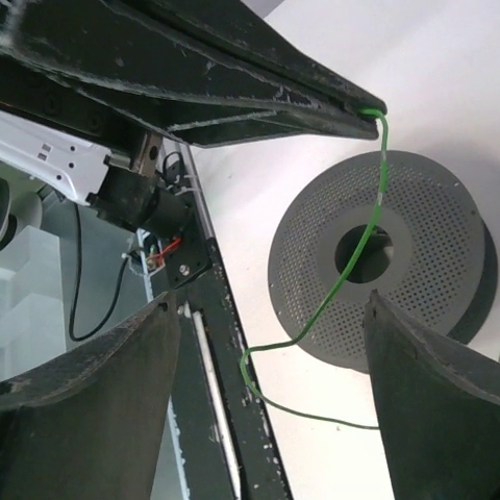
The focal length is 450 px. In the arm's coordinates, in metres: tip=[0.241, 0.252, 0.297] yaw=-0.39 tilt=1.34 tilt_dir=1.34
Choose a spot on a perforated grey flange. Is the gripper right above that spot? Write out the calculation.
Perforated grey flange: at (430, 221)
Going straight down, the gripper lands at: (474, 380)
Offset right in the picture ≈ 0.001 m
Offset up in the picture ≈ 0.119 m
Picture right, in the arm's axes = (cos(yaw), sin(yaw)) = (cos(-0.39), sin(-0.39)) = (0.925, -0.380)
Picture up, in the arm's axes = (-sin(yaw), cos(yaw)) = (0.380, 0.925)
Move = offset right * picture right + offset up * picture up = 0.001 * (0.925, -0.380) + 0.119 * (0.380, 0.925) = (0.046, 0.110) m
Target = tip + move = (0.241, 0.252) + (0.046, 0.110) = (0.287, 0.362) m
Distance to move = sqrt(0.046^2 + 0.110^2) = 0.119 m
Lined up (within 0.02 m)? 0.119 >= 0.02, so no
